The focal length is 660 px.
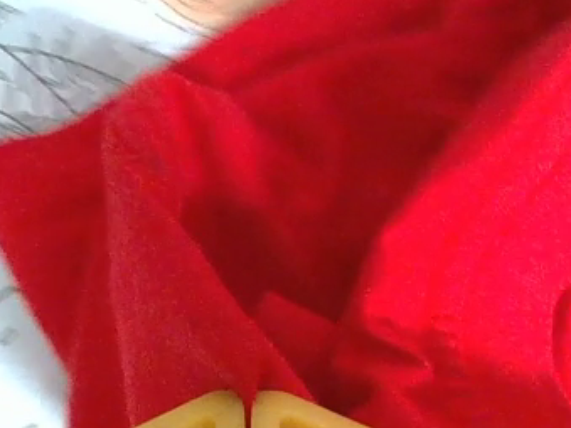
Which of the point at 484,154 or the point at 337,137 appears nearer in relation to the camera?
the point at 484,154

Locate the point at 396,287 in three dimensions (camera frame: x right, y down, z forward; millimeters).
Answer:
(21, 14, 130)

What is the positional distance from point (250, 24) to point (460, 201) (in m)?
0.067

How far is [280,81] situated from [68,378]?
84mm

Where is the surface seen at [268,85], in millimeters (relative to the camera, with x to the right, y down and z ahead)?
(-4, -31, 155)

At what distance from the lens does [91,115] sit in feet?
0.484

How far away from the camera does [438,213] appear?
13.0cm

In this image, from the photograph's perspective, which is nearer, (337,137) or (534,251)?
(534,251)

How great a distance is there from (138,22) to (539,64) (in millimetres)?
90

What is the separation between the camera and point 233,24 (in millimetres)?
158

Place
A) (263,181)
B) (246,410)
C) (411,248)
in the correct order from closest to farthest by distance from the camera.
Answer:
(246,410) < (411,248) < (263,181)

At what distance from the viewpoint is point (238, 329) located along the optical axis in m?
0.106

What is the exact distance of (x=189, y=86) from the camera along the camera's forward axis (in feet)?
0.479

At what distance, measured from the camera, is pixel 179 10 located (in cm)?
15.7

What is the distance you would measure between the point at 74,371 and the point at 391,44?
105 mm

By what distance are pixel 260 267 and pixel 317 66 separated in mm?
50

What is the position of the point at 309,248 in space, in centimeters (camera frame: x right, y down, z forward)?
(0.5, 0.8, 15.3)

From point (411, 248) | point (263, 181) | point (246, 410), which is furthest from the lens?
point (263, 181)

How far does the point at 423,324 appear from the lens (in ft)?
0.429

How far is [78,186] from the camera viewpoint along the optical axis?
0.471 feet

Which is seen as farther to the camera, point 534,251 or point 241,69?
point 241,69

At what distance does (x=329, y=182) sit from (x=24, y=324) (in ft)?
0.252

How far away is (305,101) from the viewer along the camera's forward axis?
0.513 ft
